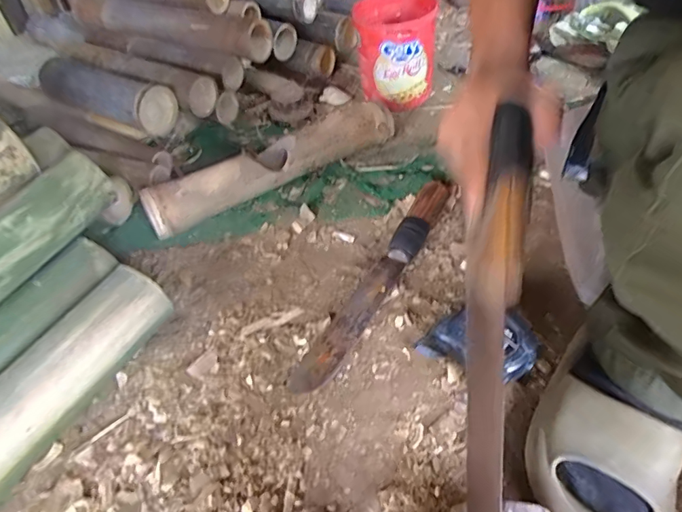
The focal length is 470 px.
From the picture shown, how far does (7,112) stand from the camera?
3.158 feet

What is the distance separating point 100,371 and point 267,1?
707mm

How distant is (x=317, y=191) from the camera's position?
27.28 inches

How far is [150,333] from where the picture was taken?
0.506 meters

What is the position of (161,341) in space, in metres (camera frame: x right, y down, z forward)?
(-0.205, 0.097, 0.526)

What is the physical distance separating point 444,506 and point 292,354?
21.0 cm

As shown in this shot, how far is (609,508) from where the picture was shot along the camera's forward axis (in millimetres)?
363

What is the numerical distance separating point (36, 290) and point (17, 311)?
28 millimetres

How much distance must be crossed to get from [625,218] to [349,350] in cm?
34.9

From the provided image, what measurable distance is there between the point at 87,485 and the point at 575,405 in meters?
0.447

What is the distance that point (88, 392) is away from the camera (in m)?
0.450

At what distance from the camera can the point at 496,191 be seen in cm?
31.3

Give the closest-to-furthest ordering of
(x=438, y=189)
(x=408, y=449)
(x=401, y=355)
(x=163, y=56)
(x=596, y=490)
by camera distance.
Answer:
(x=596, y=490), (x=408, y=449), (x=401, y=355), (x=438, y=189), (x=163, y=56)

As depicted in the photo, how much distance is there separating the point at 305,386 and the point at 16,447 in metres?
0.262

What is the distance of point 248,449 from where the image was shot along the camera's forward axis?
0.446 m

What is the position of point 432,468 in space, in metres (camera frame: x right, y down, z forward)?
(0.082, 0.190, 0.420)

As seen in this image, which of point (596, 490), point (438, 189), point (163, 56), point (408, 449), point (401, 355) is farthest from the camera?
point (163, 56)

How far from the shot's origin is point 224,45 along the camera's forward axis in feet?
2.628

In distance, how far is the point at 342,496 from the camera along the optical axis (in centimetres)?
41.3

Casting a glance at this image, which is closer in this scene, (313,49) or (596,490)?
(596,490)

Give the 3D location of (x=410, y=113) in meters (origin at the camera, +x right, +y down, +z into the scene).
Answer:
(0.126, -0.260, 0.855)

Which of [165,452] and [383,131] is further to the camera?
[383,131]

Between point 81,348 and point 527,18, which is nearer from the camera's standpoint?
point 527,18
